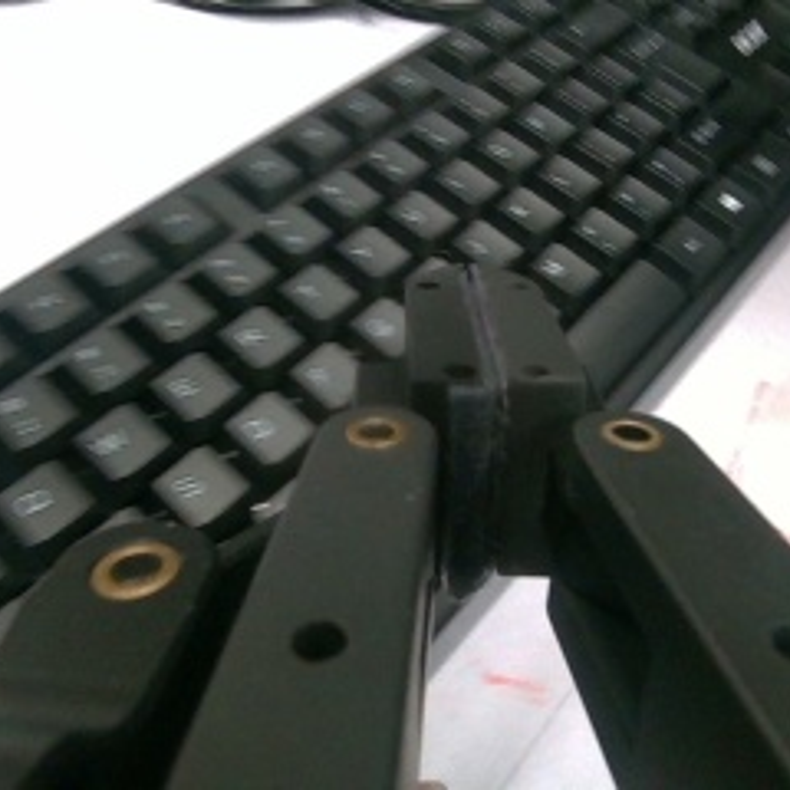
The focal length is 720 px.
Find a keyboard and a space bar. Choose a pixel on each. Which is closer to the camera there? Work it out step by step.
Keyboard: pixel (590, 146), depth ≈ 21.2 cm
Space bar: pixel (617, 330), depth ≈ 17.9 cm
Compare the depths: 17.9 < 21.2
Closer: space bar
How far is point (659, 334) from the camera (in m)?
0.183
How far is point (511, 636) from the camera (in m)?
0.155
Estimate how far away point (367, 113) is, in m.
0.208
